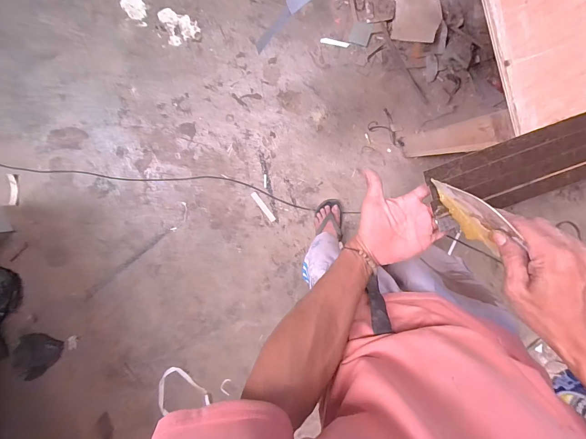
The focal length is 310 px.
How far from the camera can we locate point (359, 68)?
47.89 inches

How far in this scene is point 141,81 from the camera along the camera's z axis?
1.26 m

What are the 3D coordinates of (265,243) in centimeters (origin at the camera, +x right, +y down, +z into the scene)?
(-11.8, 10.2, 132.3)

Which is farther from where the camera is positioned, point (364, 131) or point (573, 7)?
point (364, 131)

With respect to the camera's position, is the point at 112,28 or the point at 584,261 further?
the point at 112,28

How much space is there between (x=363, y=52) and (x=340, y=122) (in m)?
0.27

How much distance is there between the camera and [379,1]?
1.16 metres

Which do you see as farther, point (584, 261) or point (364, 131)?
point (364, 131)

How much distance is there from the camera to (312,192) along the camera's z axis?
128.1 centimetres

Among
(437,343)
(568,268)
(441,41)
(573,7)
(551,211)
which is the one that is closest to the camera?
(568,268)

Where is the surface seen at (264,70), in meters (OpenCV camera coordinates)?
(-0.111, -0.582, 1.224)

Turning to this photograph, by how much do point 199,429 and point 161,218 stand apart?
118.6 centimetres

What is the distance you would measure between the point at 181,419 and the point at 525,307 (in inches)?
13.92

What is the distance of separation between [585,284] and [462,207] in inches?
5.98

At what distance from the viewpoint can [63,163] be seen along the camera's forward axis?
4.398ft

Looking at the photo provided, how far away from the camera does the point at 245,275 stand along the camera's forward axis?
134.5 cm

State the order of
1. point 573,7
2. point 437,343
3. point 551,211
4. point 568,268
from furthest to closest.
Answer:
point 551,211, point 573,7, point 437,343, point 568,268

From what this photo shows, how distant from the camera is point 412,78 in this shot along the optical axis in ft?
3.98

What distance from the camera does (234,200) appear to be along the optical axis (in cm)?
129.4

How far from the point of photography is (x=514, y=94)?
42.3 cm

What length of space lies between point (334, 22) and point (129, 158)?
0.97m

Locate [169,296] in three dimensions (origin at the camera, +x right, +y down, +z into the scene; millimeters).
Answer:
(-545, 344, 1392)

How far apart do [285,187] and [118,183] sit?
2.278ft
